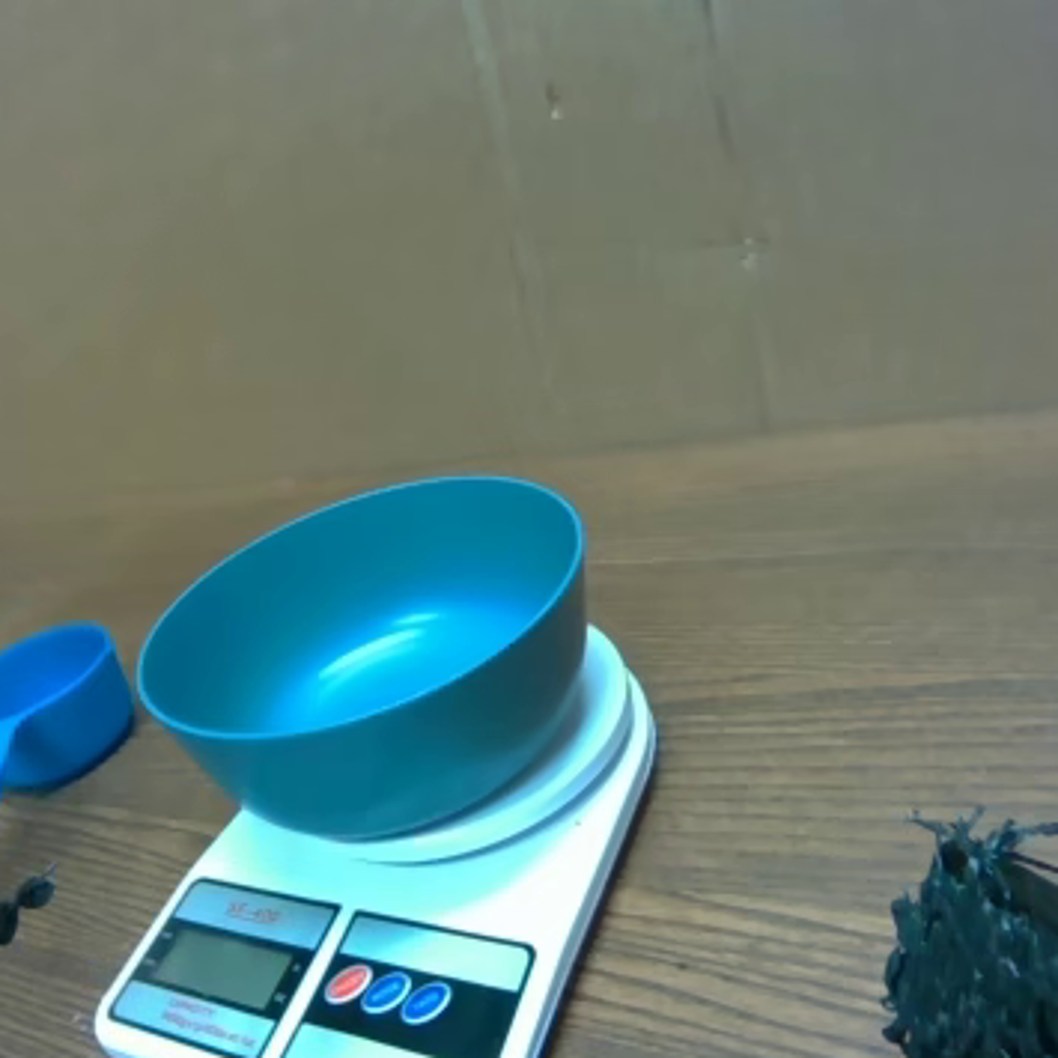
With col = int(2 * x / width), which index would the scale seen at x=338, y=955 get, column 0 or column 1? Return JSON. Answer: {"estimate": "column 0"}
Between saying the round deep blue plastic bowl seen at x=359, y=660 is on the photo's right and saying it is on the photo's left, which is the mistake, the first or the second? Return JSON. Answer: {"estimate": "the first"}
